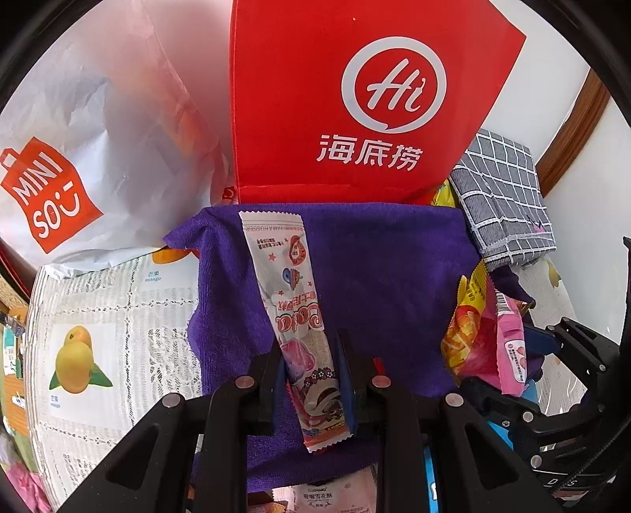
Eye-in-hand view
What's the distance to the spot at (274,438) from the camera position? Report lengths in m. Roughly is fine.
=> 0.13 m
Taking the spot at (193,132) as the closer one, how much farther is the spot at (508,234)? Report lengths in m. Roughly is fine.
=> 0.07 m
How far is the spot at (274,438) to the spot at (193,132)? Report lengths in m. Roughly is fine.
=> 0.23 m
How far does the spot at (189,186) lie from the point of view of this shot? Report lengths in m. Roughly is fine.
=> 0.17 m
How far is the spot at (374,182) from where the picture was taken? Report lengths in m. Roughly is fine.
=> 0.21 m
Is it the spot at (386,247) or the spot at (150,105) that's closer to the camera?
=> the spot at (150,105)
